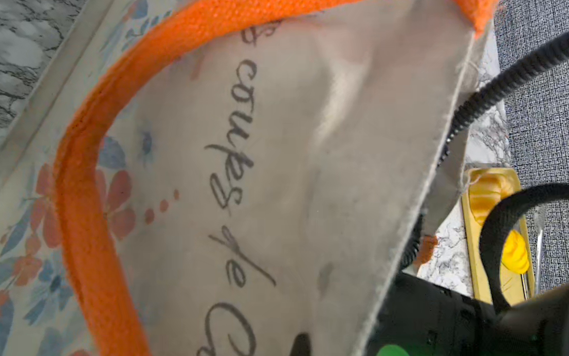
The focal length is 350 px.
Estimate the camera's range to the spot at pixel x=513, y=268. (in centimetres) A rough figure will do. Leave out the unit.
60

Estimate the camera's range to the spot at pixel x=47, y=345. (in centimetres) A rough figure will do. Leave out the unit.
15

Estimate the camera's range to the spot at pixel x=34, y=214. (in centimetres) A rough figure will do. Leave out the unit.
21

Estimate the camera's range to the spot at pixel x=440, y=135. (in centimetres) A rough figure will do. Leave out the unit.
9

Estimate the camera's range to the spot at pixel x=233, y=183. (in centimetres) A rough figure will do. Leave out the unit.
11

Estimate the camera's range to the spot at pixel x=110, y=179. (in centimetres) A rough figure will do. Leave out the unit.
15

